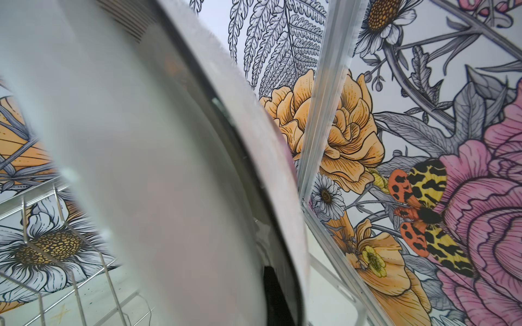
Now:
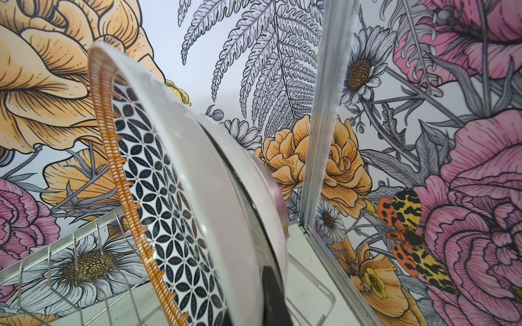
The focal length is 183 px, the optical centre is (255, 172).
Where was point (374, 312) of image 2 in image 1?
[369, 289]
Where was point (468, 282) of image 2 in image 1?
[494, 266]
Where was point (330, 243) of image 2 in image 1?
[326, 220]
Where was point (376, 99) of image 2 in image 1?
[405, 41]
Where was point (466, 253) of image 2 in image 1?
[498, 234]
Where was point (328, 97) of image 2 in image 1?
[340, 46]
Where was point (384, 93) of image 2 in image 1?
[419, 31]
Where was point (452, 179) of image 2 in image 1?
[500, 145]
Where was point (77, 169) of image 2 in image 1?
[4, 127]
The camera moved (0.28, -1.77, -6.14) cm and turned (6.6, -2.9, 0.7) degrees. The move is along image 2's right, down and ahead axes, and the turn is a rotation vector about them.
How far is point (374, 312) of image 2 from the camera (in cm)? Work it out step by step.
Same point in image 1: (369, 289)
Lens distortion: small, but non-square pixels can throw off triangulation
Estimated depth ≈ 45.2 cm
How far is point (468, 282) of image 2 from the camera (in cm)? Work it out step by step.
Same point in image 1: (494, 266)
Lens distortion: small, but non-square pixels can throw off triangulation
Estimated depth ≈ 25.0 cm
